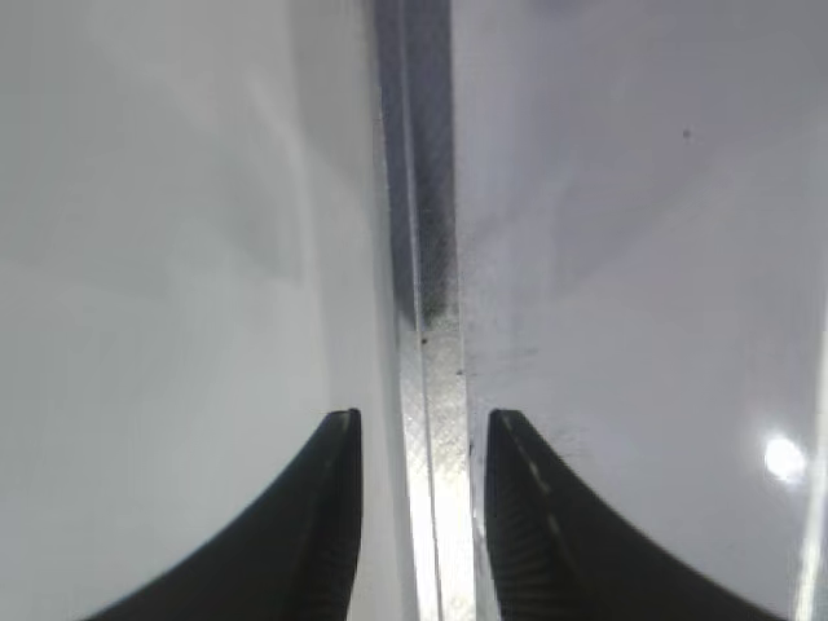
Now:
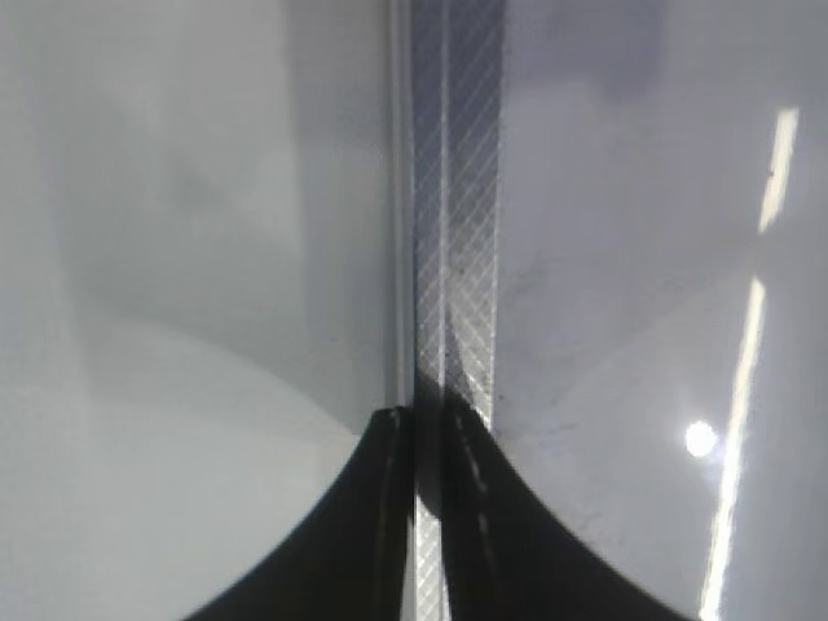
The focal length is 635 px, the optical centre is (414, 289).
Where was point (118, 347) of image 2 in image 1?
[177, 289]
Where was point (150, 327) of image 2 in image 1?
[200, 274]
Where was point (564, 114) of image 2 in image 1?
[509, 97]
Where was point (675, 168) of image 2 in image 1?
[607, 136]
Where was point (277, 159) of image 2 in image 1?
[288, 143]
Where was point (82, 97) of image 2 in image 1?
[148, 103]
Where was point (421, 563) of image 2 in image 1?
[419, 469]
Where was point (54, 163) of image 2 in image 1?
[130, 152]
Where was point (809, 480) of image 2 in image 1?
[770, 411]
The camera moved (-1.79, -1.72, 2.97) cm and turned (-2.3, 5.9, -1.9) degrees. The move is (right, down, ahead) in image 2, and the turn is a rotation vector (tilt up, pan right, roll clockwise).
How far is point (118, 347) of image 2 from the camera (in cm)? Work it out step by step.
Same point in image 1: (177, 289)
Lens distortion: small
Without the rotation = (177, 289) rotated by (2.3, -5.9, 1.9) degrees = (100, 254)
Shift in y = 254 − 347 = -93 px
Pixels from centre = 254 − 289 = -35 px
Depth = (focal length × move down − pixels from centre × move ahead) / shift = (635 × (-1.72) − (-35) × 2.97) / (-93) = (-1092.2 − (-103.95)) / (-93) = -988.25 / (-93) = 10.6 cm
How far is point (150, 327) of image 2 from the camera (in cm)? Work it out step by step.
Same point in image 1: (200, 274)
Lens distortion: small
Without the rotation = (200, 274) rotated by (2.3, -5.9, 1.9) degrees = (125, 239)
Shift in y = 239 − 327 = -88 px
Pixels from centre = 239 − 289 = -50 px
Depth = (focal length × move down − pixels from centre × move ahead) / shift = (635 × (-1.72) − (-50) × 2.97) / (-88) = (-1092.2 − (-148.5)) / (-88) = -943.7 / (-88) = 10.7 cm
